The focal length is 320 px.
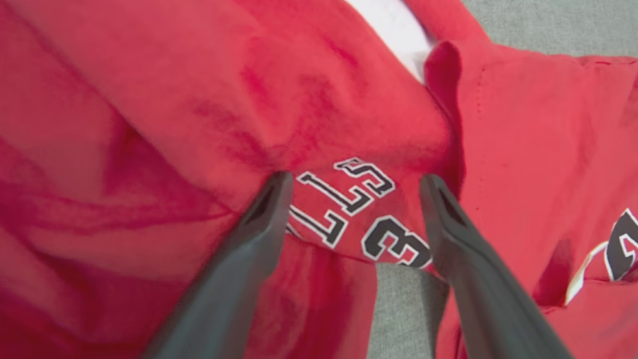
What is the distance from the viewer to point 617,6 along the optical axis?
187 millimetres

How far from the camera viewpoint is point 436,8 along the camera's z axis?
114mm

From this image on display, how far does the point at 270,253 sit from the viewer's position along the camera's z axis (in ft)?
0.27

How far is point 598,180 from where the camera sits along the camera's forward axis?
0.534 feet

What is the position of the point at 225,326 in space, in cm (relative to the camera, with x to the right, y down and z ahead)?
(-1.9, 3.0, 6.6)

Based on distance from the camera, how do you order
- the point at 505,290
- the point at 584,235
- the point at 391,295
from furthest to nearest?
the point at 584,235 → the point at 391,295 → the point at 505,290

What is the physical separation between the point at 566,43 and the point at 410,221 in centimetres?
15.1

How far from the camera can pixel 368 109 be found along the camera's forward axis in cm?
9.8

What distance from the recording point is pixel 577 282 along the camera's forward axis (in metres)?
0.15

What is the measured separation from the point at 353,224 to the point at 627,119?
0.652 feet

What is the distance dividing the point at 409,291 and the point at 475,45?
10.0 cm

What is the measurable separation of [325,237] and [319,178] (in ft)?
0.06

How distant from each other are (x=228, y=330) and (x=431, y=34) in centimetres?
12.0

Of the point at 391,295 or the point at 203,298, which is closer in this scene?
the point at 203,298

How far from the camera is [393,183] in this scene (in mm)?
109

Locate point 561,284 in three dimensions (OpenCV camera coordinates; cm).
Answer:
(12.3, 5.4, 15.1)

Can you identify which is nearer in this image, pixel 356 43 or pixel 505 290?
pixel 505 290

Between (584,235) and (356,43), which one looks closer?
(356,43)

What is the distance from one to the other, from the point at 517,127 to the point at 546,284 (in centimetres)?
8.5

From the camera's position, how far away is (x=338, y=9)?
4.00 inches

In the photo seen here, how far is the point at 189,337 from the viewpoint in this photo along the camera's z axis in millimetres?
61

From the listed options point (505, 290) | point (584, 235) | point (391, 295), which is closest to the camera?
point (505, 290)

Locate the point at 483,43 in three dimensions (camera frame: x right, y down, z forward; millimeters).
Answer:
(63, -52, 114)
